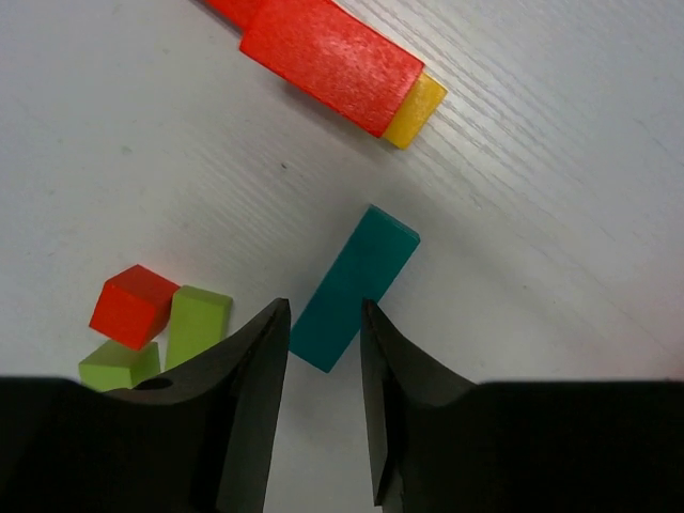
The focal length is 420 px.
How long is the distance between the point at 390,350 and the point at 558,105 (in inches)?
5.02

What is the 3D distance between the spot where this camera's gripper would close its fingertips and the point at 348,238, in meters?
0.046

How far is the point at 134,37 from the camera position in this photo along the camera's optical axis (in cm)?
16.9

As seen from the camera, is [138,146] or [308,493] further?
[308,493]

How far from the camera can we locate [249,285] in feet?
0.643

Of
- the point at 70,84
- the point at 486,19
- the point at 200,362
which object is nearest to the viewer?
the point at 200,362

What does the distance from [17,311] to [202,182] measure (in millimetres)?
124

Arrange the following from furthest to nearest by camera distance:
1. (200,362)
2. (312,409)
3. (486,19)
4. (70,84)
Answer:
(312,409), (70,84), (486,19), (200,362)

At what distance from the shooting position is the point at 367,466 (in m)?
0.219

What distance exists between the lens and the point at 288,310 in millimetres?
161

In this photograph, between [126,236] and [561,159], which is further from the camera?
[126,236]

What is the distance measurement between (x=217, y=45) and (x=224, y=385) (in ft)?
0.477

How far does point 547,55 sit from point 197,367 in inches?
6.45

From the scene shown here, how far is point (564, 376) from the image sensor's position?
0.195 metres

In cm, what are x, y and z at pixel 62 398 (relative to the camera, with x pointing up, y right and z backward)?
(-1.2, -2.4, -3.5)

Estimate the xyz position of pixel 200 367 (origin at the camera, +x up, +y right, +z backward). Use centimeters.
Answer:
(-2.2, -2.9, -8.7)

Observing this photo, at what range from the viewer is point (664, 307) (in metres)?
0.181

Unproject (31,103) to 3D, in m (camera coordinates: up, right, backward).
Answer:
(0.070, -0.136, -0.180)

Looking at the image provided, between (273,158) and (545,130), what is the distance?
0.111m

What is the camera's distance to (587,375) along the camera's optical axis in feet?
0.636

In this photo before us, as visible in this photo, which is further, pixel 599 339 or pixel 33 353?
pixel 33 353

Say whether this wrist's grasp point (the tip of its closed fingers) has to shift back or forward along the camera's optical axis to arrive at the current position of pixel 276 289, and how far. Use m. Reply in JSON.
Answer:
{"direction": "forward", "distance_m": 0.046}

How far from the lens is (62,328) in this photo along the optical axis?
212mm

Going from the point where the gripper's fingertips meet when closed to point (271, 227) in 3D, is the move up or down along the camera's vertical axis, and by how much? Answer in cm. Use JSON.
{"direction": "up", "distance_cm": 3.2}

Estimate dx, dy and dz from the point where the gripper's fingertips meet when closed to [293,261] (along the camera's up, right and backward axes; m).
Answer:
(0.017, -0.016, -0.041)

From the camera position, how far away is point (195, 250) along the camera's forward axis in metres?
0.193

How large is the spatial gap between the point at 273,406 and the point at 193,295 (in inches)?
3.47
